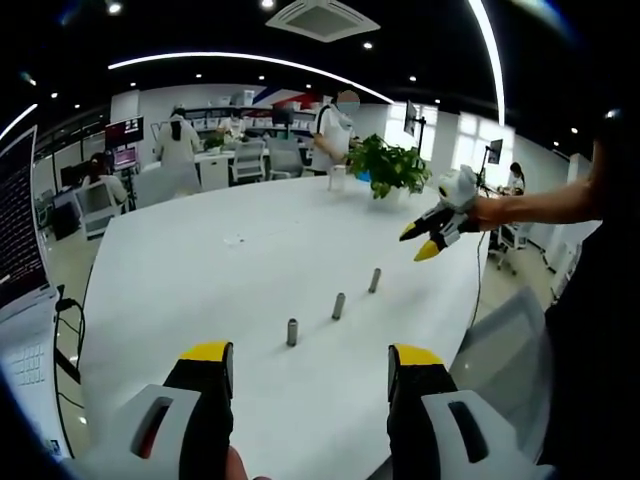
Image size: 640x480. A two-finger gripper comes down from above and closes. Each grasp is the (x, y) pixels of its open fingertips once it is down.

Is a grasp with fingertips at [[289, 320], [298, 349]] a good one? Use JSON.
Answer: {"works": true}

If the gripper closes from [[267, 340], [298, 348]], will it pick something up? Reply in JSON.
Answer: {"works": false, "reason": "misses"}

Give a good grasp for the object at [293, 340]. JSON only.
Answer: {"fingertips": [[280, 343], [302, 325]]}

